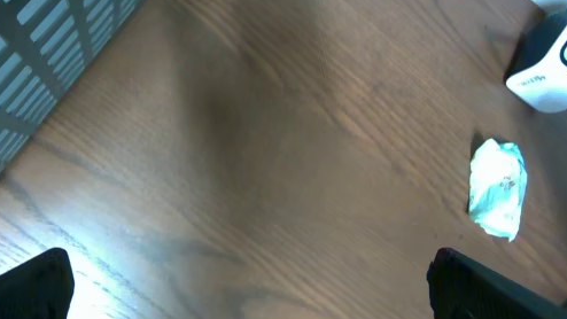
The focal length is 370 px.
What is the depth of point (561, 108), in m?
0.481
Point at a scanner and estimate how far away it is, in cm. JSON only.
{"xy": [566, 59], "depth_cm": 44.7}
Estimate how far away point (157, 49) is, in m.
0.385
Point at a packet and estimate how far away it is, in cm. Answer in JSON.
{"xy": [497, 189], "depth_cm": 46.7}
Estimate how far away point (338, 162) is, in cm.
42.4
